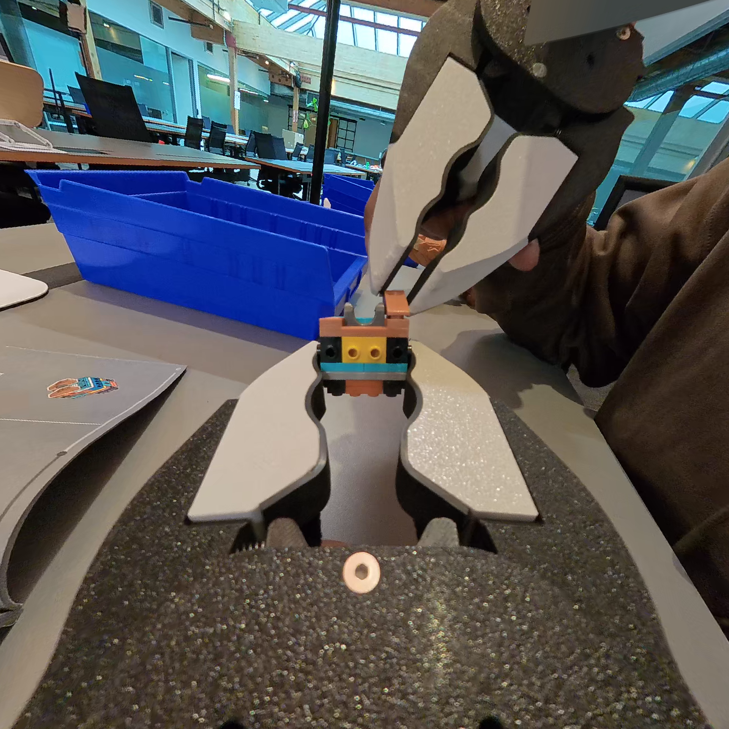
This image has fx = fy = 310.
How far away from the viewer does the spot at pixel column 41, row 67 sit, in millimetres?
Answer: About 4550mm
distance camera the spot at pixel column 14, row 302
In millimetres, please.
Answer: About 275mm
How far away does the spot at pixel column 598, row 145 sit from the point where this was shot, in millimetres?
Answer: About 124mm
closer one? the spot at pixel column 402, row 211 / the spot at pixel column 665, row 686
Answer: The spot at pixel column 665, row 686
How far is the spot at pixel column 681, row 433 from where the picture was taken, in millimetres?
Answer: About 213mm
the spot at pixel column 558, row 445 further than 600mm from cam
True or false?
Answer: False
